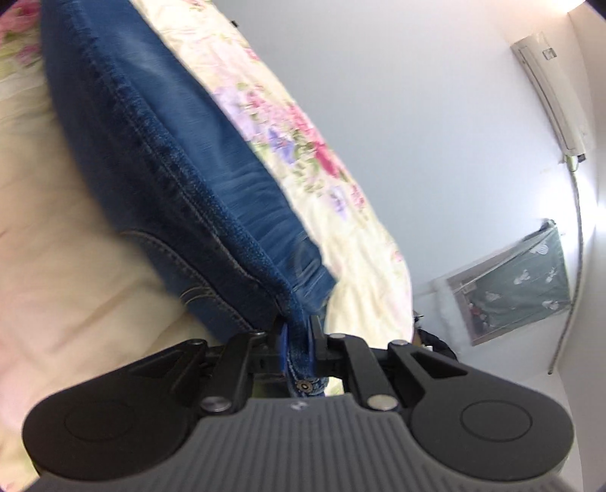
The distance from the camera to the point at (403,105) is sixty-three inches.
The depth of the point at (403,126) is sixty-six inches.
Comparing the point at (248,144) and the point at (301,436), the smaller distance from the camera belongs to the point at (301,436).
